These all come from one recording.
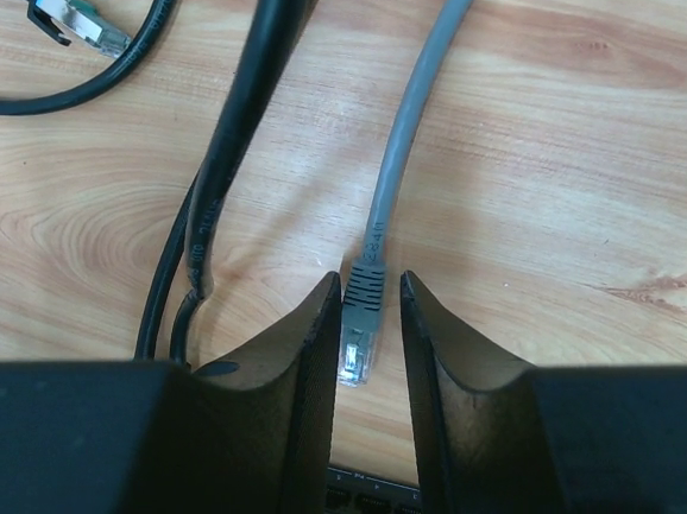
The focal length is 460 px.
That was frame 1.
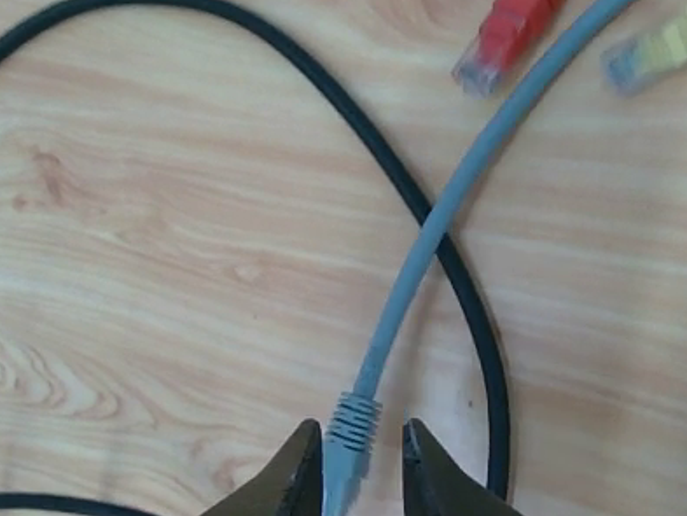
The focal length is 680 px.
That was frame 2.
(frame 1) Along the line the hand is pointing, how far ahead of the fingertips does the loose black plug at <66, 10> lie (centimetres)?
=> 5.2 centimeters
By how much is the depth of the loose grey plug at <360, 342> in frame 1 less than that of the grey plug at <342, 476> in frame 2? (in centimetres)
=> 5.5 centimeters
